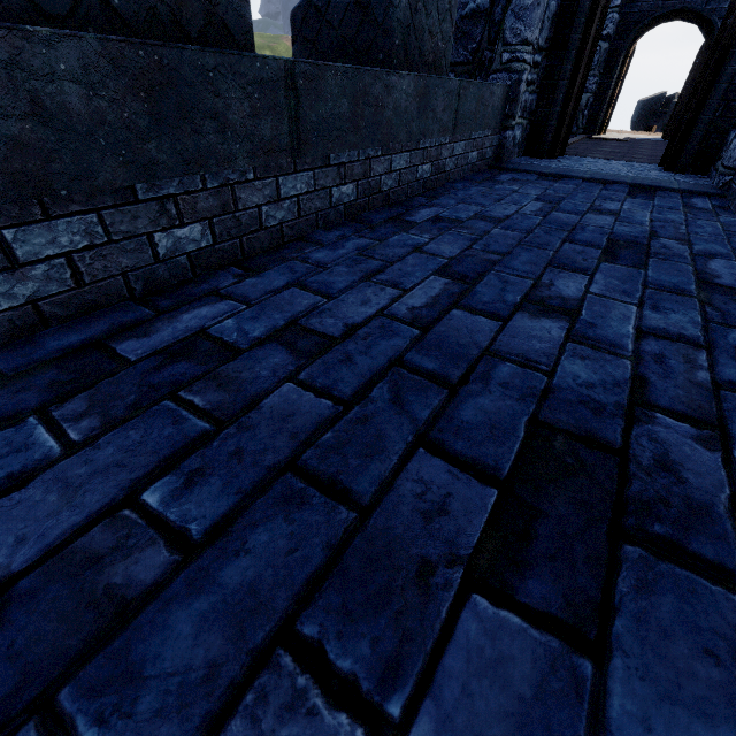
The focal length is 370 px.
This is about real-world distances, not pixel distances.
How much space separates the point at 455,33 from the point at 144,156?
6.11 m

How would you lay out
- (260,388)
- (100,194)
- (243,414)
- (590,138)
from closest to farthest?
(243,414)
(260,388)
(100,194)
(590,138)

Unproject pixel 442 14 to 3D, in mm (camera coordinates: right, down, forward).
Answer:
(764, -3641, 3789)

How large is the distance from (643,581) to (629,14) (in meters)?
15.1

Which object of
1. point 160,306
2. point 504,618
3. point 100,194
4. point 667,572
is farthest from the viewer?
point 160,306

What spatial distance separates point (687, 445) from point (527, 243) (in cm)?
205

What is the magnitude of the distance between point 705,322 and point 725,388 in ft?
2.22

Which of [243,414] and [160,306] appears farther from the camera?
[160,306]

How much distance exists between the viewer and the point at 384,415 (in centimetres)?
127

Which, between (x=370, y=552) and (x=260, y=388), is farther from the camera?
(x=260, y=388)

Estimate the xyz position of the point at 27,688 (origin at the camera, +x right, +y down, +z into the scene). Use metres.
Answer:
(-0.64, 0.61, 0.70)

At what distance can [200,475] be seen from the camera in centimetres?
106

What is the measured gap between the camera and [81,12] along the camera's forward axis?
158 cm

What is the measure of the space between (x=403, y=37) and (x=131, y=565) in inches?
174

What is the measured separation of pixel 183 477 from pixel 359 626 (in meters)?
0.62

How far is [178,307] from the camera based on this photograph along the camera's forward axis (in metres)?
1.89

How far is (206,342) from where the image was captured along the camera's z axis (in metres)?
1.66

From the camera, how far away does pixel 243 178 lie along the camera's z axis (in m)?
2.22

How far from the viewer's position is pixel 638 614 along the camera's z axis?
81 cm

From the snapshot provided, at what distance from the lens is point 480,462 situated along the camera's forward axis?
1137 mm

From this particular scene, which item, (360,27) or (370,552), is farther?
(360,27)

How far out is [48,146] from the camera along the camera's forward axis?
144cm

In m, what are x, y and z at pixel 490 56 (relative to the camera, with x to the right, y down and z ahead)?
(1.83, -4.65, 5.50)
